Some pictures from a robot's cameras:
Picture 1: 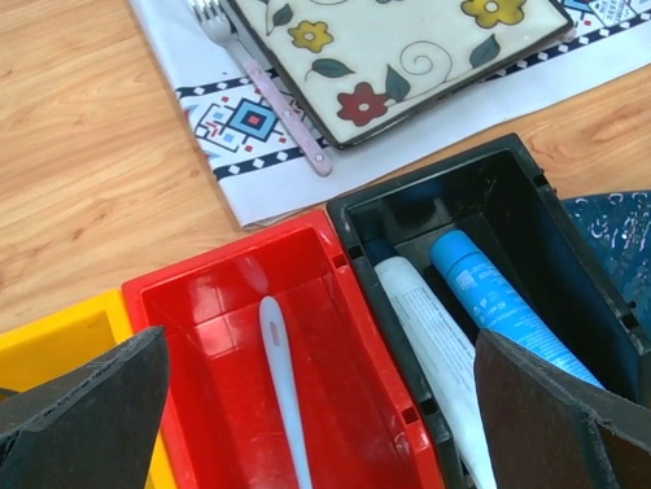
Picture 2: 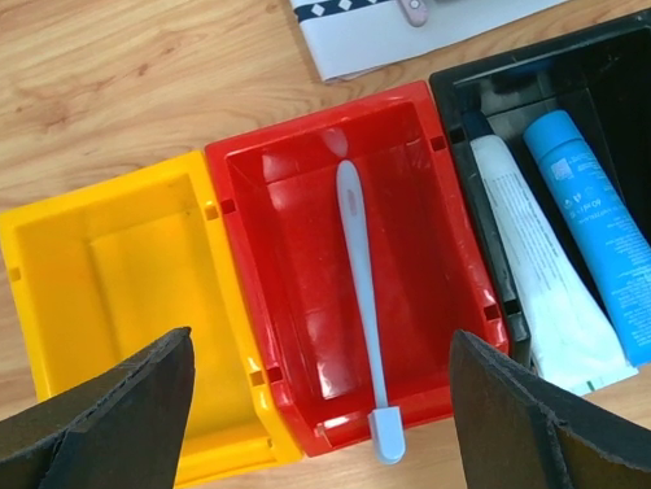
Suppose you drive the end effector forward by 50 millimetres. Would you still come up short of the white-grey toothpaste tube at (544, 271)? yes
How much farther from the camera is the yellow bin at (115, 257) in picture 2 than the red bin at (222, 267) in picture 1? 56 millimetres
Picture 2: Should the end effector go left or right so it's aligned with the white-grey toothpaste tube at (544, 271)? right
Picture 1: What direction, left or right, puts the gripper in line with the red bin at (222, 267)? left
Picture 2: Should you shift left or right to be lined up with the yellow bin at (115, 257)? left
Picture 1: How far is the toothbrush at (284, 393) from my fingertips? around 186 millimetres
